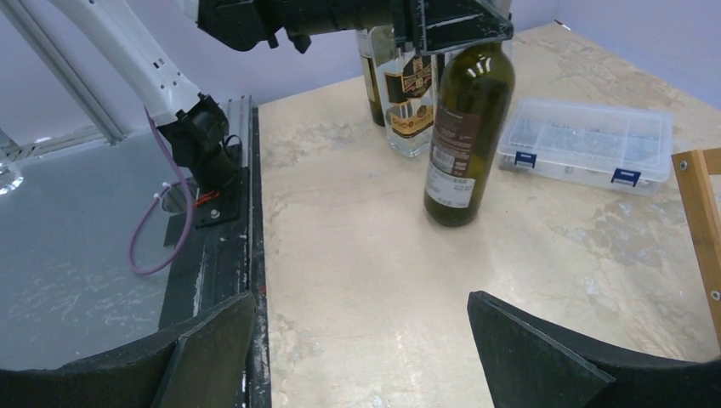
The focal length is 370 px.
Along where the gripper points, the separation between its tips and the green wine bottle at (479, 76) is 0.243 meters.
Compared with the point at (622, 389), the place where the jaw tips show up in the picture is higher.
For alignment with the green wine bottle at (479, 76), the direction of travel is right.
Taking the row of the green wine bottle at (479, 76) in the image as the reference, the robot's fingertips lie below it.
